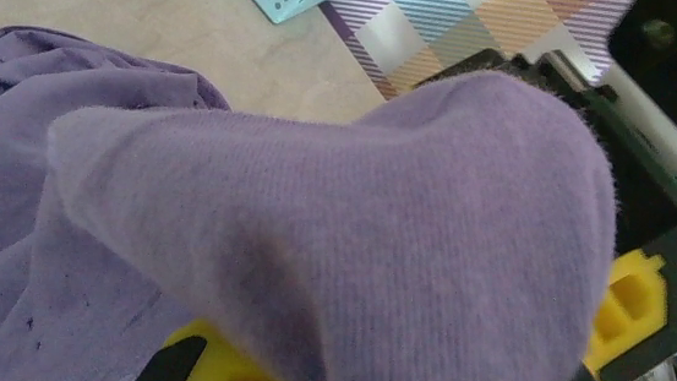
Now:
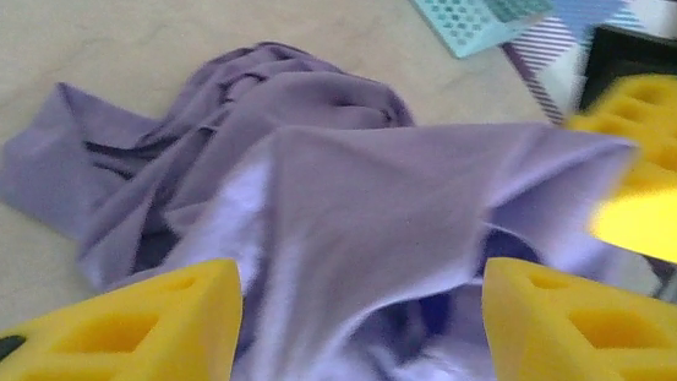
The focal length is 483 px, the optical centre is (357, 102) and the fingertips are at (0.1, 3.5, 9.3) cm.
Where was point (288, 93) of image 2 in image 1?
[50, 104]
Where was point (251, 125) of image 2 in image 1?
out of view
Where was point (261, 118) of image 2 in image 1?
[5, 147]
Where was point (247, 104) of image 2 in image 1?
out of view
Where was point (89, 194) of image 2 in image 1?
out of view
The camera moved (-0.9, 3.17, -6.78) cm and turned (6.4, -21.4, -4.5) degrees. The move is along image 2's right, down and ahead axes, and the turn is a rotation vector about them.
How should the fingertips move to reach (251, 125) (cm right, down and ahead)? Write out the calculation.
Match in image 1: out of view, so can't triangulate
Depth: about 31.4 cm
Right of the camera = (x - centre x) * depth / focal length = (251 - 357) * 31.4 / 483 = -6.9 cm
Down from the camera = (y - centre y) * depth / focal length = (125 - 102) * 31.4 / 483 = 1.5 cm
Offset = (right, down, depth) - fingertips = (-6.9, 1.5, 31.4) - (0.1, 3.5, 9.3) = (-7.0, -2.0, 22.1) cm
Between the fingers? no
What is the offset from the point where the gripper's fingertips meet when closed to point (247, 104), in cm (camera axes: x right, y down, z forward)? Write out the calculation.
Match in image 1: out of view, so can't triangulate
Depth: about 32.3 cm
Right of the camera = (x - centre x) * depth / focal length = (247 - 357) * 32.3 / 483 = -7.4 cm
Down from the camera = (y - centre y) * depth / focal length = (104 - 102) * 32.3 / 483 = 0.1 cm
Offset = (right, down, depth) - fingertips = (-7.4, 0.1, 32.3) - (0.1, 3.5, 9.3) = (-7.5, -3.4, 23.0) cm
Between the fingers? no
